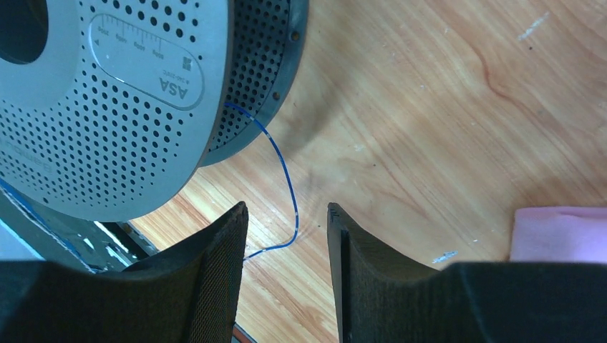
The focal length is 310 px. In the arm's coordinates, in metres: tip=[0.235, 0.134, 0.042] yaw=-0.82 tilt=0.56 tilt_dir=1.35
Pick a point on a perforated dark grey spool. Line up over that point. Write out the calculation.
Perforated dark grey spool: pixel (102, 148)
Going straight down, the gripper lands at: (308, 182)
Error right in the image ≈ -0.065 m
Error up in the image ≈ 0.036 m
Image right, in the arm's axes = (cos(yaw), sin(yaw)) = (cos(-0.82), sin(-0.82)) = (0.682, -0.731)
Image up, in the arm's axes = (-sin(yaw), cos(yaw)) = (0.731, 0.682)
Move = error right * image right + error up * image up = -0.065 * (0.682, -0.731) + 0.036 * (0.731, 0.682) = (-0.018, 0.072) m
Goal = tip + move = (0.235, 0.134) + (-0.018, 0.072) = (0.217, 0.206) m
Distance to move = sqrt((-0.018)^2 + 0.072^2) = 0.074 m
Lined up before the move (within 0.02 m)? 0.074 >= 0.02, so no
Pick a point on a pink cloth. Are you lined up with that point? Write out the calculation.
Pink cloth: pixel (559, 235)
Going straight down, the gripper lands at: (308, 182)
Error right in the image ≈ 0.110 m
Error up in the image ≈ 0.007 m (as if seen from straight overhead; perspective puts the point's pixel below the landing spot)
Image right, in the arm's axes = (cos(yaw), sin(yaw)) = (cos(-0.82), sin(-0.82)) = (0.682, -0.731)
Image up, in the arm's axes = (-sin(yaw), cos(yaw)) = (0.731, 0.682)
Move = error right * image right + error up * image up = 0.110 * (0.682, -0.731) + 0.007 * (0.731, 0.682) = (0.080, -0.076) m
Goal = tip + move = (0.235, 0.134) + (0.080, -0.076) = (0.315, 0.058) m
Distance to move = sqrt(0.080^2 + (-0.076)^2) = 0.110 m
Lined up (within 0.02 m)? 0.110 >= 0.02, so no
